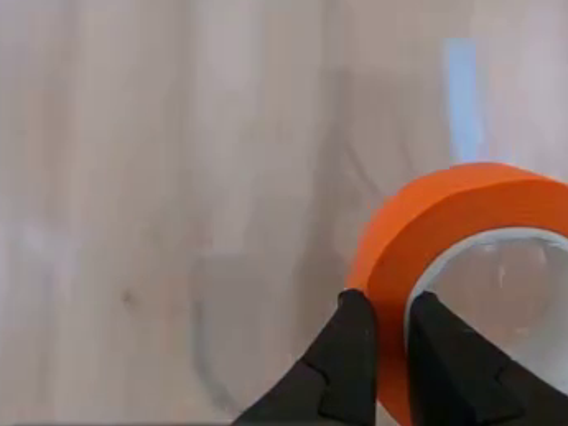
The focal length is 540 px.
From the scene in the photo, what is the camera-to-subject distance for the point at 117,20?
204 mm

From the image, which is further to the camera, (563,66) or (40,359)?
(40,359)

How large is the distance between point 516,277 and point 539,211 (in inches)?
2.56

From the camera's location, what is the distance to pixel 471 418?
6.1 cm

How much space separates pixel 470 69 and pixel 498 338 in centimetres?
8.6

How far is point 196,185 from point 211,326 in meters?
0.050

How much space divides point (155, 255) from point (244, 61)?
0.075 m

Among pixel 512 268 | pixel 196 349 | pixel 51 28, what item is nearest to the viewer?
pixel 512 268

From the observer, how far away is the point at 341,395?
0.208 feet

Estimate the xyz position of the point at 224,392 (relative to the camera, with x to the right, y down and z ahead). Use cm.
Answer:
(-2.0, 6.2, 18.6)

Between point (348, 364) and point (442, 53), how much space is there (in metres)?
0.131

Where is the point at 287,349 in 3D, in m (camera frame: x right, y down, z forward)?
(0.001, 0.046, 0.180)

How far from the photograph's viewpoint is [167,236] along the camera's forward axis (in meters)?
0.195

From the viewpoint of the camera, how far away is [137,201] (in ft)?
0.651

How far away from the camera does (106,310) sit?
0.654 ft

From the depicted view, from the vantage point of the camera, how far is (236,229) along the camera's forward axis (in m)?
0.188

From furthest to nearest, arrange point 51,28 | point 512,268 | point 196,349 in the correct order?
point 51,28 → point 196,349 → point 512,268

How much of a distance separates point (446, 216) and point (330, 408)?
50 millimetres

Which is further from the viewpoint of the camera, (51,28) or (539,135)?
(51,28)

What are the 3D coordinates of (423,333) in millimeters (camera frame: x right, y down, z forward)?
(22, 19, 83)

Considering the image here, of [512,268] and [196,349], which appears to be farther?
[196,349]

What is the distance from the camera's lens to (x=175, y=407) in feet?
0.625

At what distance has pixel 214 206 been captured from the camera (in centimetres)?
19.0
